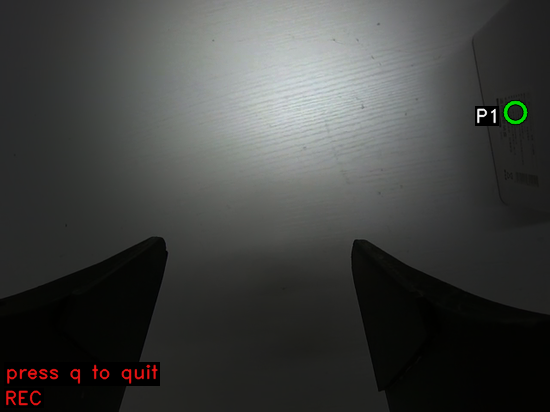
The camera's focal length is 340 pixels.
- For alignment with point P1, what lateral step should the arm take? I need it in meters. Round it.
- Right 0.17 m
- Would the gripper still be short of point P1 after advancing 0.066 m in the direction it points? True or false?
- True
